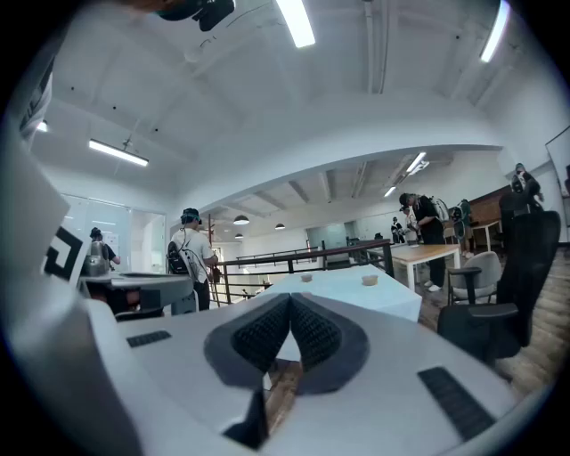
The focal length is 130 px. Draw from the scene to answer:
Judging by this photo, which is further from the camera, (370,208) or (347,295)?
(370,208)

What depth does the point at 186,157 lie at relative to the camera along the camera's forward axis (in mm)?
2779

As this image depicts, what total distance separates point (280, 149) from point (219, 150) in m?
1.531

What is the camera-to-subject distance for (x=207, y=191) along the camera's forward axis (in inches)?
97.98

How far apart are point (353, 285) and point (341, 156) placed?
1577 mm

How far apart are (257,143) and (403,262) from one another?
2811 millimetres

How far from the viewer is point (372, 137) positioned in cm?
150.3

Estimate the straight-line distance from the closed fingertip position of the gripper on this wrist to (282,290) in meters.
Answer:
0.980

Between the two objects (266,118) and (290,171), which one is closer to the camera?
(290,171)

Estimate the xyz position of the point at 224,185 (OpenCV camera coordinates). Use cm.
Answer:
(-123.2, -78.7, 231.1)

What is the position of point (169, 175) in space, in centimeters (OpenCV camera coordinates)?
(-358.4, -156.6, 305.3)

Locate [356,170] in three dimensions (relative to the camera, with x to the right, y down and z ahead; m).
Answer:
(2.402, -2.114, 4.486)

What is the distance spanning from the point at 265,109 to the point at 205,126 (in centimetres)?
132.3

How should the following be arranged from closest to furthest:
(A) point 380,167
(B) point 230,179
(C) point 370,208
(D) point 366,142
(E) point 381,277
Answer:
(E) point 381,277 → (D) point 366,142 → (B) point 230,179 → (A) point 380,167 → (C) point 370,208

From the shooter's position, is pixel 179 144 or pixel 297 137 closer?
pixel 297 137

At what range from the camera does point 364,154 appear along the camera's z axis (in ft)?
4.980

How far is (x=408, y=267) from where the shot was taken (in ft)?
3.883

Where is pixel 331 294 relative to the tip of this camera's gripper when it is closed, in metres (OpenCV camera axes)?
(0.260, 0.363, 0.676)

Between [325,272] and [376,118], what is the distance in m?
2.334

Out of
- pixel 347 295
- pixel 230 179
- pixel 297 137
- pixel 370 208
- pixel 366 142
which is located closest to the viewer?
pixel 347 295

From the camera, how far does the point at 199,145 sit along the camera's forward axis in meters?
2.589

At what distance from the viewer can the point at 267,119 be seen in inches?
83.65

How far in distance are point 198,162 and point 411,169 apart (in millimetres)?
5899

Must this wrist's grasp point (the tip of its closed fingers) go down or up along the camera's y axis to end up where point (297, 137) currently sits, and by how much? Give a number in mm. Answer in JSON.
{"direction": "up", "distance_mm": 1476}

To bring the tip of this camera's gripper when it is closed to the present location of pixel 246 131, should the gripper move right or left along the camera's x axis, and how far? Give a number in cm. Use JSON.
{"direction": "left", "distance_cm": 88.2}

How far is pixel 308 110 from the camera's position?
1.881m

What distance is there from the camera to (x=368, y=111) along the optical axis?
1.549m
